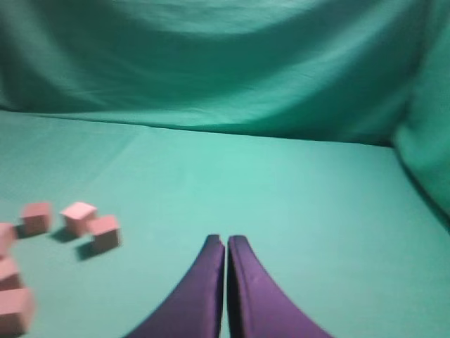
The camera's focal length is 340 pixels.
If I tell a helper to swap the outer cube at (103,228) with the pinkish-red cube at (10,274), in which direction would they carry the pinkish-red cube at (10,274) across the image, right or left?
Answer:
Right.
An instruction says 'move ___ from the outer cube at (103,228) to reach the pinkish-red cube at (10,274)' in the camera's view. Which word would make it wrong, left or right?
Answer:
Right.
